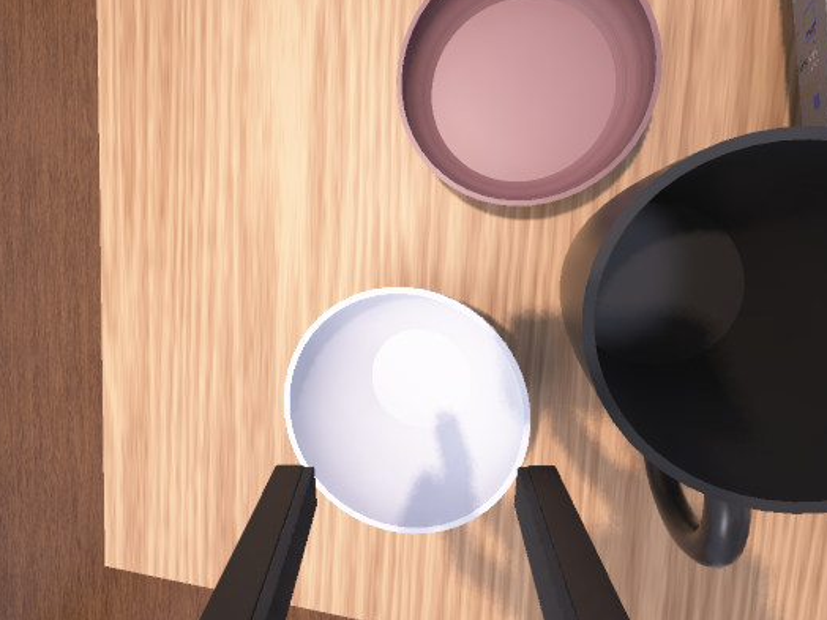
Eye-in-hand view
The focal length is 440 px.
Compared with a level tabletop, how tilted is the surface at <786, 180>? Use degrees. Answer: 87 deg
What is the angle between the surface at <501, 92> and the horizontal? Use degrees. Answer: 0 deg
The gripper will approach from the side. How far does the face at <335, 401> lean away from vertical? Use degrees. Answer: 34 deg
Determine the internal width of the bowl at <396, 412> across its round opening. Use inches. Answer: 3.4 in
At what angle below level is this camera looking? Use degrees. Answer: 75 deg
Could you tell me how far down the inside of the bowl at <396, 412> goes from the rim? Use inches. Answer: 1.5 in
